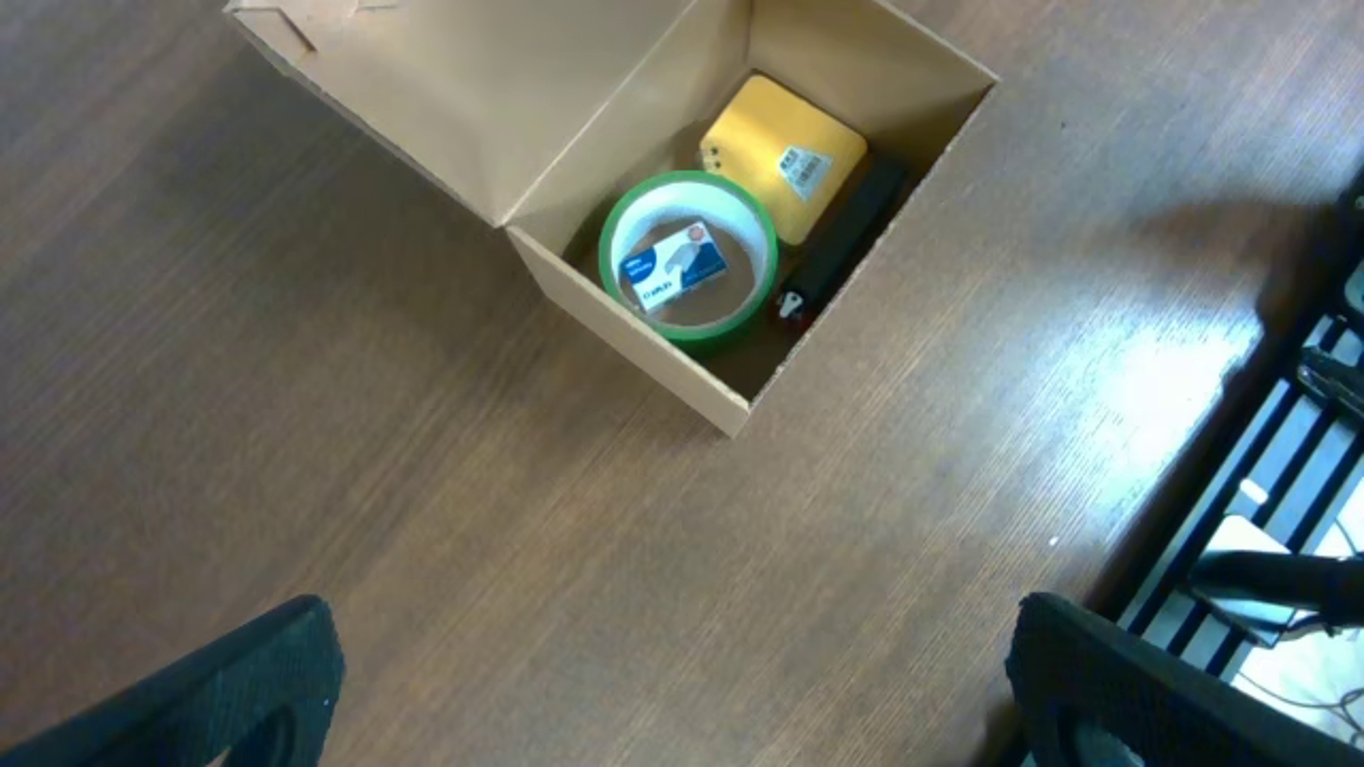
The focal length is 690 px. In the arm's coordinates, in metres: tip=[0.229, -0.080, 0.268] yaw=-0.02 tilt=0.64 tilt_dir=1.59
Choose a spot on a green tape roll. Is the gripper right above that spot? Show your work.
Green tape roll: pixel (685, 194)
Where the gripper would land: (696, 543)
Gap right in the image: about -0.008 m
Gap up in the image: about 0.181 m
Image right, in the arm's axes = (cos(yaw), sin(yaw)) = (cos(-0.02), sin(-0.02)) = (1.000, -0.020)
Image up, in the arm's axes = (-sin(yaw), cos(yaw)) = (0.020, 1.000)
Move = gap right * image right + gap up * image up = -0.008 * (1.000, -0.020) + 0.181 * (0.020, 1.000) = (-0.004, 0.181) m
Target = tip + move = (0.229, -0.080) + (-0.004, 0.181) = (0.225, 0.101) m
Length of the move = sqrt((-0.004)^2 + 0.181^2) = 0.181 m
Lined up (within 0.02 m)? 0.181 >= 0.02, so no
